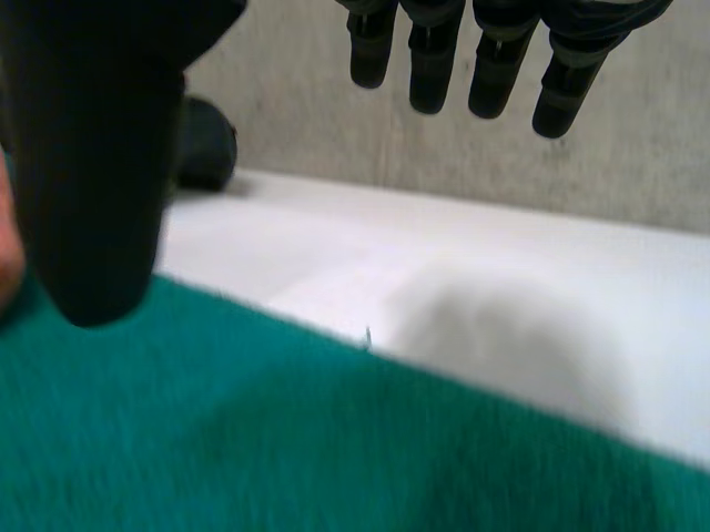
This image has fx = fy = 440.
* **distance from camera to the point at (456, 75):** 484 mm
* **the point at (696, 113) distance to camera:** 390 mm
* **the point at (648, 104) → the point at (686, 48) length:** 50 mm
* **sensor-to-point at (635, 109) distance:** 412 mm
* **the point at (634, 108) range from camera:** 412 mm
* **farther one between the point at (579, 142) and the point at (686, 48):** the point at (579, 142)
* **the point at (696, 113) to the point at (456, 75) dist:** 228 mm
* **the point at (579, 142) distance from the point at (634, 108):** 54 mm
